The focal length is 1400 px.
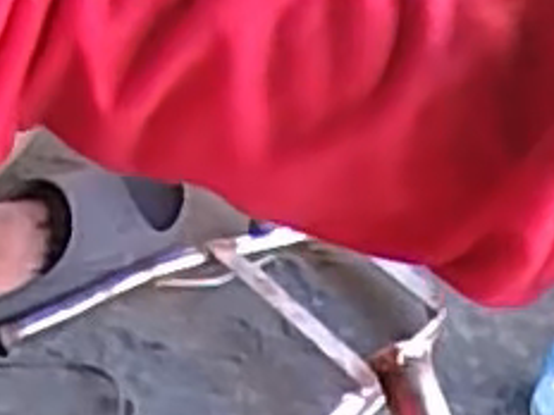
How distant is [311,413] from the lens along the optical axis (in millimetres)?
1279

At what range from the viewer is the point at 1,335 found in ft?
4.235

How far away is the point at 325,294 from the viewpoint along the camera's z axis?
142.5 centimetres

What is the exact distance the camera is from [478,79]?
0.302 meters

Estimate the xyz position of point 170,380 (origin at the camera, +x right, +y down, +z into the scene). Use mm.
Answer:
(-100, 162, 1308)

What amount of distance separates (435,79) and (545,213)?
3.7 cm

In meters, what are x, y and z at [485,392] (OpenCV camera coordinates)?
(0.194, 0.174, 1.351)

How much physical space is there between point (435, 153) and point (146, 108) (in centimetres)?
6.8

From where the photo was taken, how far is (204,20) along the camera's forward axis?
310 mm

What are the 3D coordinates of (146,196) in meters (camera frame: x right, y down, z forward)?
(-0.130, -0.011, 1.392)

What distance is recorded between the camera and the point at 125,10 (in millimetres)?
316

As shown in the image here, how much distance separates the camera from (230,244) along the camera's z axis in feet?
4.519

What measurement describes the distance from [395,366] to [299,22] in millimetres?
263

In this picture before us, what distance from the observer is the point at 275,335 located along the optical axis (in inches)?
53.46

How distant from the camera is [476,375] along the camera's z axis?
141.4 centimetres

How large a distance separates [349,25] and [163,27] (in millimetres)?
41

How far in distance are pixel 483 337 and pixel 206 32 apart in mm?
1147

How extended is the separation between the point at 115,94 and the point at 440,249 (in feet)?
0.275
